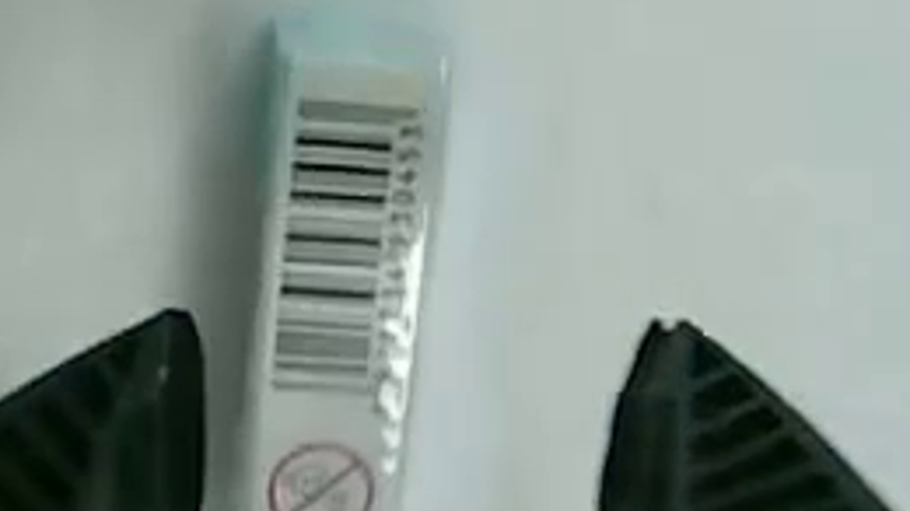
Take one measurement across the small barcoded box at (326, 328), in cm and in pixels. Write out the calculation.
Actual size ≈ 1.7 cm
Edge pixels: (253, 325), (417, 333)
Size in the image = √((417 - 253)² + (333 - 325)²) = 164 px
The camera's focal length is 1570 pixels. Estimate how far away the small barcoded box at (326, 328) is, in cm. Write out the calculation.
Distance from the camera = focal length × actual size / size in the image = 1570 × 1.7 / 164 = 16.3 cm
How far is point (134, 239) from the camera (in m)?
0.17
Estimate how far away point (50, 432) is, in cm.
11.5
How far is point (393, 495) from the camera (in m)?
0.17
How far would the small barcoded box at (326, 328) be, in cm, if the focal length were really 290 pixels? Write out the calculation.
Distance from the camera = focal length × actual size / size in the image = 290 × 1.7 / 164 = 3.0 cm
